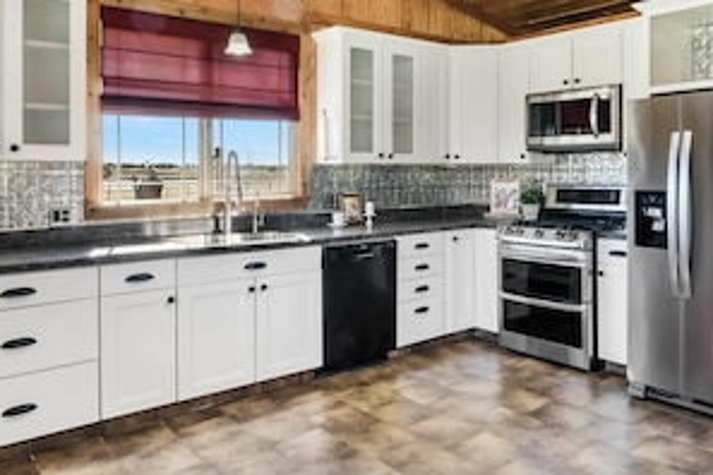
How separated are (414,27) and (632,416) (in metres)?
3.36

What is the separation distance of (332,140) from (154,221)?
1.35 meters

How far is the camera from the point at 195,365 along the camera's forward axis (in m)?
3.58

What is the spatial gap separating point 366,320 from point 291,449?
130 cm

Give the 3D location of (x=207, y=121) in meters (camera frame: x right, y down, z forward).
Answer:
(-0.98, -0.79, 4.38)

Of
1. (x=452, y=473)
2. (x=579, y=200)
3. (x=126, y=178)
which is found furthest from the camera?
(x=579, y=200)

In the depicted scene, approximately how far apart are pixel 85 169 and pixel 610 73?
11.2 ft

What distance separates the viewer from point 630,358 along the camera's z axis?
147 inches

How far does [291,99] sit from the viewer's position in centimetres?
466

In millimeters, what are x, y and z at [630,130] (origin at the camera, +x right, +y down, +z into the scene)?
(1598, -627, 3668)

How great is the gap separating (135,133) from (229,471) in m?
2.19

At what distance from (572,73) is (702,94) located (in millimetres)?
1412

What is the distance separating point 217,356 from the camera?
3.67 meters

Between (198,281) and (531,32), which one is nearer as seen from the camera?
(198,281)

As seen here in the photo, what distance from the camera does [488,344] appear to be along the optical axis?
4.85 m

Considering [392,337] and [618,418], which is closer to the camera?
[618,418]

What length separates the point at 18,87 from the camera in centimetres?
332

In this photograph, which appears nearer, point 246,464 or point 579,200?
point 246,464

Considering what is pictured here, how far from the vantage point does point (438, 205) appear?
5519 millimetres

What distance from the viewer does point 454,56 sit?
516 centimetres

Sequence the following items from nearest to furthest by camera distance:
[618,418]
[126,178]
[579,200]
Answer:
[618,418], [126,178], [579,200]

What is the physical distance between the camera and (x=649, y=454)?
3.01 meters

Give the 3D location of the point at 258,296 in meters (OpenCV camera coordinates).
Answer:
(-0.55, 0.33, 3.80)
